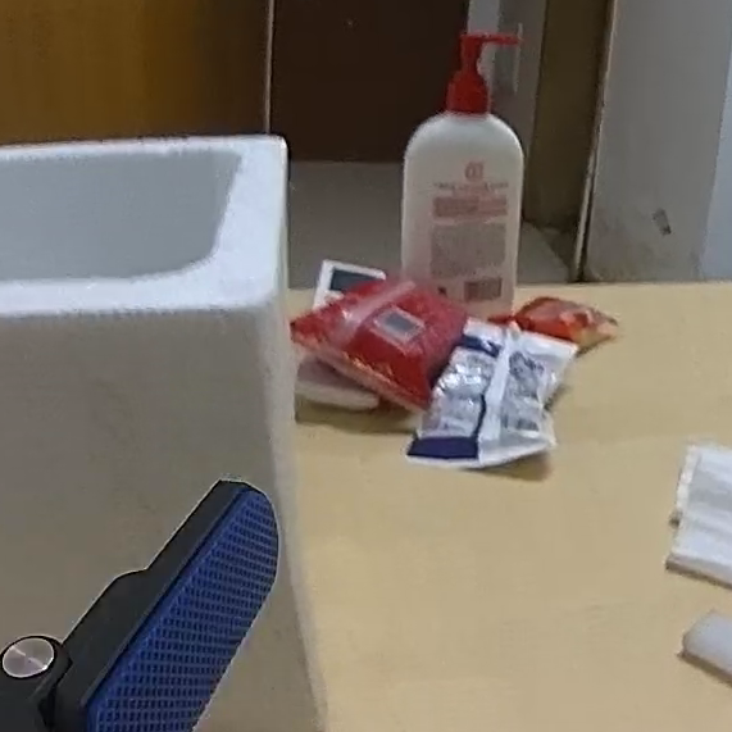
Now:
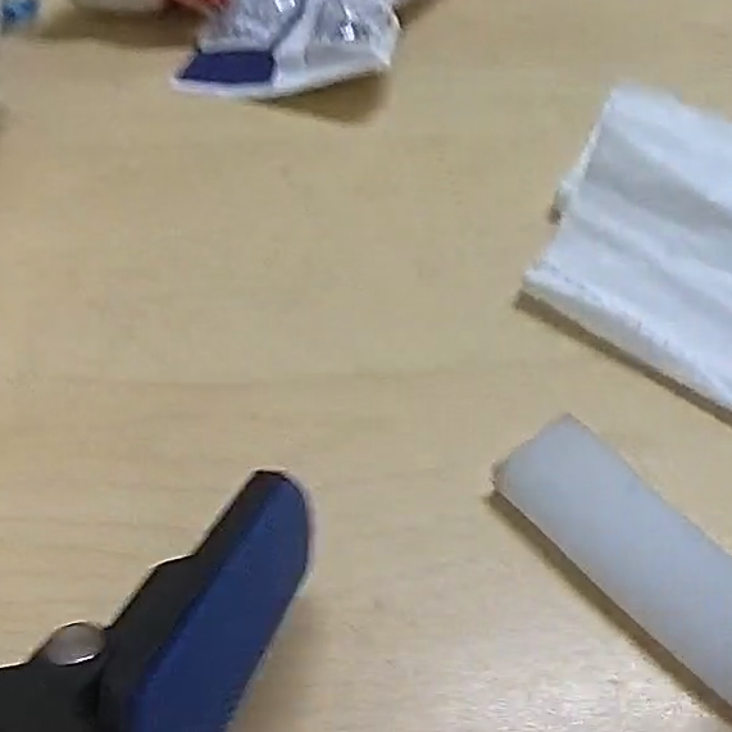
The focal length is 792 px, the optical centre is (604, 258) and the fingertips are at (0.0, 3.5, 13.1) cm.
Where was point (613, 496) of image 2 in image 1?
out of view
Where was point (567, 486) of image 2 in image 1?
[723, 641]
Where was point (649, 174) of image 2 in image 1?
[725, 491]
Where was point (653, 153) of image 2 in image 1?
[725, 478]
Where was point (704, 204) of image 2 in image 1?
out of view
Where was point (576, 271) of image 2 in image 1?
[696, 546]
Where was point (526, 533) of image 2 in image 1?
[706, 669]
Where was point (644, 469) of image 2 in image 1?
out of view
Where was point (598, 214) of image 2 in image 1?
[700, 516]
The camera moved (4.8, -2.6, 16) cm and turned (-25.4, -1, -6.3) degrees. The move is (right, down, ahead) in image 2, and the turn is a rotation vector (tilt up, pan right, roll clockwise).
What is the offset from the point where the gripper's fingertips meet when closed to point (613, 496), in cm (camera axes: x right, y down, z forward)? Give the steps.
Same point in image 1: out of view, so can't triangulate
Depth ≈ 14.7 cm
Right of the camera ≈ 0.2 cm
Down from the camera ≈ 4.6 cm
From the fingertips = (right, down, depth) - fingertips = (0.2, 4.6, 14.7) - (0.0, 3.5, 13.1) = (0.2, 1.1, 1.6) cm
Between the fingers? maybe
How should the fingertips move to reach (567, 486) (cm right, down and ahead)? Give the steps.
Same point in image 1: (723, 641)
Lens distortion: too large to triangulate
Depth ≈ 14.7 cm
Right of the camera ≈ -0.7 cm
Down from the camera ≈ 4.4 cm
From the fingertips = (right, down, depth) - fingertips = (-0.7, 4.4, 14.7) - (0.0, 3.5, 13.1) = (-0.7, 0.9, 1.6) cm
Between the fingers? maybe
